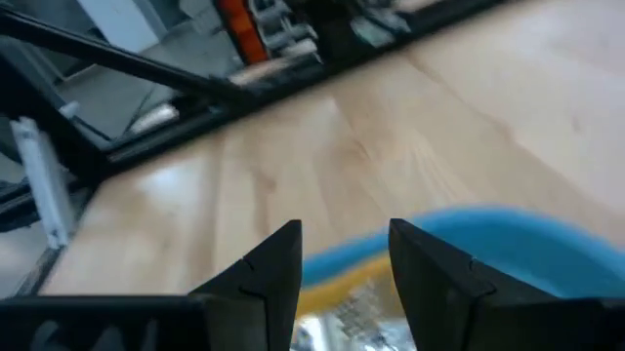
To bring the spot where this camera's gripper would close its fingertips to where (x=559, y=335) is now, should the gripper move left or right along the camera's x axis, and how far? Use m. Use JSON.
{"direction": "right", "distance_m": 0.021}

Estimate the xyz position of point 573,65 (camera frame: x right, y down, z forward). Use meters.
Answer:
(0.208, -0.089, 0.249)

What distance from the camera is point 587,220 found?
0.160 m

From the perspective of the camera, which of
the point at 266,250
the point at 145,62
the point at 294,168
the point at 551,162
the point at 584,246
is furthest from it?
the point at 145,62

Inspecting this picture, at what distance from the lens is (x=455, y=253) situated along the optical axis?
7.6 cm

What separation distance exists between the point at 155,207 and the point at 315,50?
0.865 ft

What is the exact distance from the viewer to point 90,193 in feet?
1.326

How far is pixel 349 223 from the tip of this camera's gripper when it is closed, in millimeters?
110

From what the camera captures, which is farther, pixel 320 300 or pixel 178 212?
pixel 178 212

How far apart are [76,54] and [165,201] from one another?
0.179 m

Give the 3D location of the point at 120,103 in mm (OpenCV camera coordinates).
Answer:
(-2250, -857, 3631)

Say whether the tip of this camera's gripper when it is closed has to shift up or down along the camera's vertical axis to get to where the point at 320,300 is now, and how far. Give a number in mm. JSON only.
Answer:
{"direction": "down", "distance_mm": 47}

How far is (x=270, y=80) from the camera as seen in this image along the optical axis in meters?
0.399

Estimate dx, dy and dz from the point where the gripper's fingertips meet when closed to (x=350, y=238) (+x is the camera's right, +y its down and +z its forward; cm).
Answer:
(1.3, 2.2, 9.9)

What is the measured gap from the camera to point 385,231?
17.3cm

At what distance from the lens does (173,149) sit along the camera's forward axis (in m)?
0.410

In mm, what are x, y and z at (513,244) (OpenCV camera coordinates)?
(98, 33, 153)

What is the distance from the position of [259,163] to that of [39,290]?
0.236m

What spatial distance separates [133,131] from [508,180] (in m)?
0.484

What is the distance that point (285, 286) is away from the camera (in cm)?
7.3

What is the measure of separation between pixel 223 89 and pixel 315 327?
1.002ft

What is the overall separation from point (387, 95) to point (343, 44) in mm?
104

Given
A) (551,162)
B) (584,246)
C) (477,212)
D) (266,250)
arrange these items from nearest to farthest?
(266,250) < (584,246) < (477,212) < (551,162)

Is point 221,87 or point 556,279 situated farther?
point 221,87

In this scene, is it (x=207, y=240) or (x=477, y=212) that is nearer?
(x=477, y=212)

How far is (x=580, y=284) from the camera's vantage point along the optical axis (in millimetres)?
134

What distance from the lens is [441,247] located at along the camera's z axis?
0.080 m
